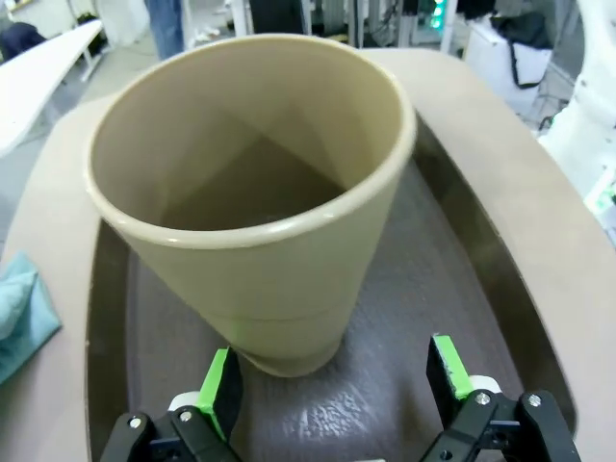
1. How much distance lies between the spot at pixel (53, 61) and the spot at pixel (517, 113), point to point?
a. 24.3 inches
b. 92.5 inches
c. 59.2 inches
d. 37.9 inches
b. 92.5 inches
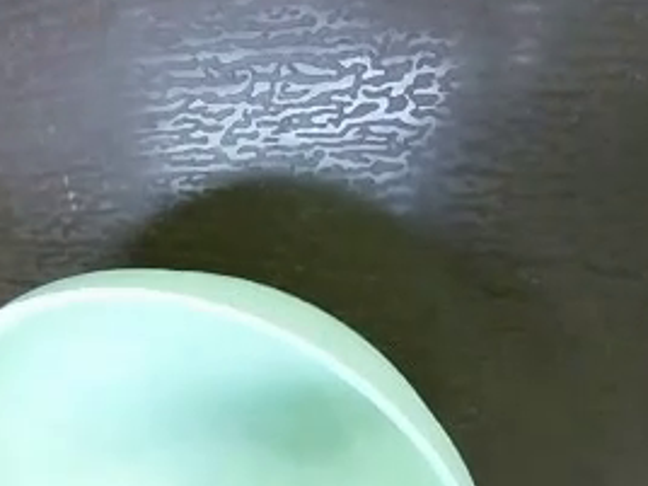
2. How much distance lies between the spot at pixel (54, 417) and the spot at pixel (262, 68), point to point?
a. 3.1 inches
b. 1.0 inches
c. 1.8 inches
a. 3.1 inches
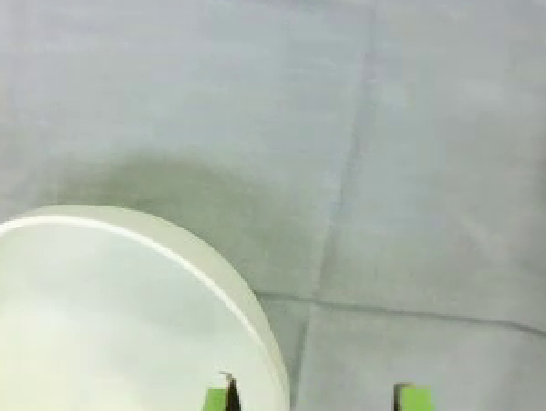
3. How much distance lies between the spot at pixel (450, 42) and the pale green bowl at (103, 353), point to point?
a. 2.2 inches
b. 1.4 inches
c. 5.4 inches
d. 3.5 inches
c. 5.4 inches
